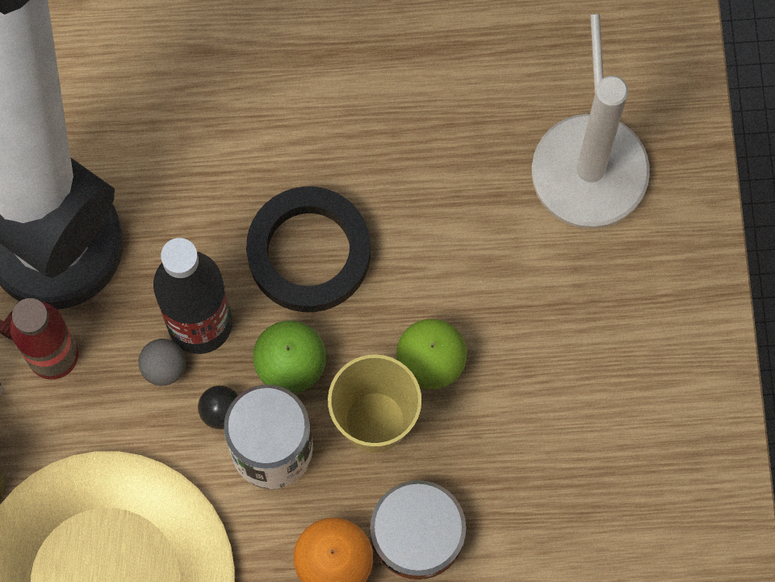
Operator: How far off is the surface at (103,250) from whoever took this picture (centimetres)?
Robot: ~221 centimeters
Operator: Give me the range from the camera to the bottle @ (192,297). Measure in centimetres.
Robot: ~207 centimeters
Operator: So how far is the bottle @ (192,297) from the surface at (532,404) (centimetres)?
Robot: ~35 centimeters
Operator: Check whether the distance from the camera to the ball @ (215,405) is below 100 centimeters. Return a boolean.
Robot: false
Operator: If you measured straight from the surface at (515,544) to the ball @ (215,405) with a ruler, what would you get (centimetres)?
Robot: ~30 centimeters
